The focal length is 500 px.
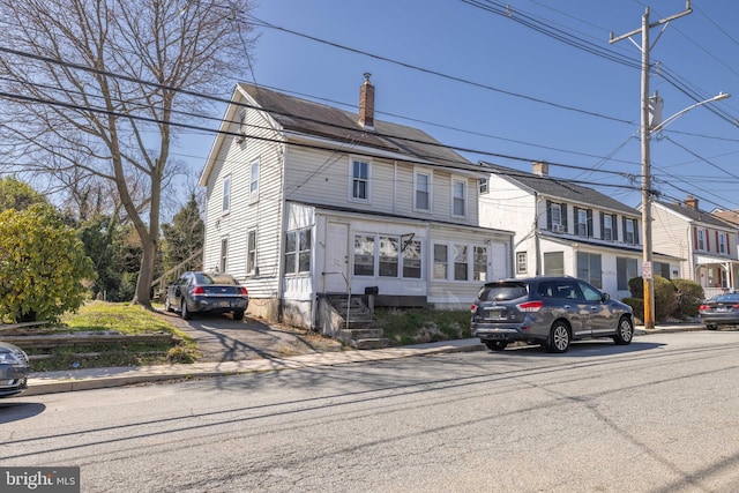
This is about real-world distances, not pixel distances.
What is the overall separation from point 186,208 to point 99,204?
7.26m

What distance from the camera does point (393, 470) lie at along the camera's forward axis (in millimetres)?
4223

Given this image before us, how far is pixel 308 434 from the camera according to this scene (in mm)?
5355

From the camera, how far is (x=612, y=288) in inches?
1091

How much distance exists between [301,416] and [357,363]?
514 centimetres

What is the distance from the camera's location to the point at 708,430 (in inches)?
209

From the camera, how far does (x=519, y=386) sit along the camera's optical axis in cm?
772

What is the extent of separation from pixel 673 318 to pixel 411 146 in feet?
49.7

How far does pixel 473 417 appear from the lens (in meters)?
5.91

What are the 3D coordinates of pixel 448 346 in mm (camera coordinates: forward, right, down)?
(13406, 2132, 2708)

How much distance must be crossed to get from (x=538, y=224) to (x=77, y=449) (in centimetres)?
2657

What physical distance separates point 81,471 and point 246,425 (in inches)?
72.2

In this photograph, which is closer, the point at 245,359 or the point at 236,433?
the point at 236,433

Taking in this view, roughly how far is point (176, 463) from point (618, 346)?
11935 mm

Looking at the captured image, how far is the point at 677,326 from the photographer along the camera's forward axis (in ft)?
69.4

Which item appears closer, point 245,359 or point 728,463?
point 728,463

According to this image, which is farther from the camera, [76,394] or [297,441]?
[76,394]

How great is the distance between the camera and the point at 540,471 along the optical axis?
4.16m

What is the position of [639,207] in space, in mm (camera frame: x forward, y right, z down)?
(39750, 21553, -3138)

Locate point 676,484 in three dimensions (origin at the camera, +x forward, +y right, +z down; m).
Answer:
(3.89, 2.40, 1.86)

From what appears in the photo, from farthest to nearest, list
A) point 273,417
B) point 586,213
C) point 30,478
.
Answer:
point 586,213 → point 273,417 → point 30,478

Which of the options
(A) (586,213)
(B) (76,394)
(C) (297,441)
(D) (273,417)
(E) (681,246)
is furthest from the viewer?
(E) (681,246)

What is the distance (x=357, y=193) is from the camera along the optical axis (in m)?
20.1
